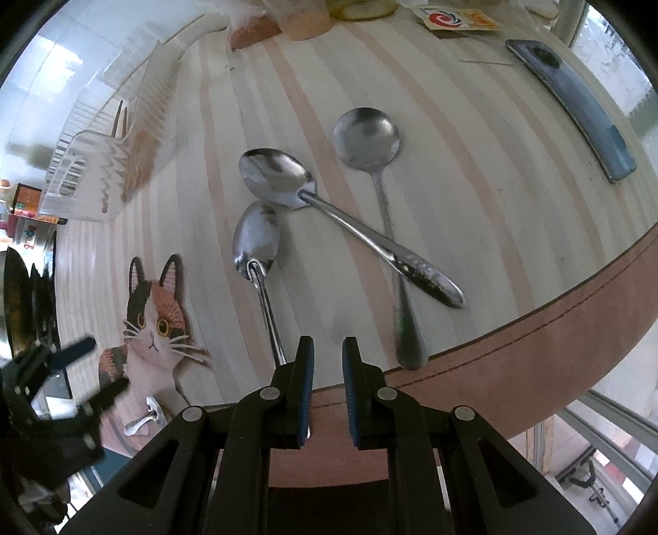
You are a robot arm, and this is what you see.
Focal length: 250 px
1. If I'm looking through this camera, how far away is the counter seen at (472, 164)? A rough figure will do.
14 cm
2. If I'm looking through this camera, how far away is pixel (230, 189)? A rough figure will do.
18 cm
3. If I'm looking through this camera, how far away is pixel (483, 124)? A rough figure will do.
13 cm
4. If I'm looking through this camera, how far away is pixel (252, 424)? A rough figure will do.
6 cm
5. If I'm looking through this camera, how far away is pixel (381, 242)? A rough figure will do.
15 cm
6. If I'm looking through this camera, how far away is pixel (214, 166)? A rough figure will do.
19 cm
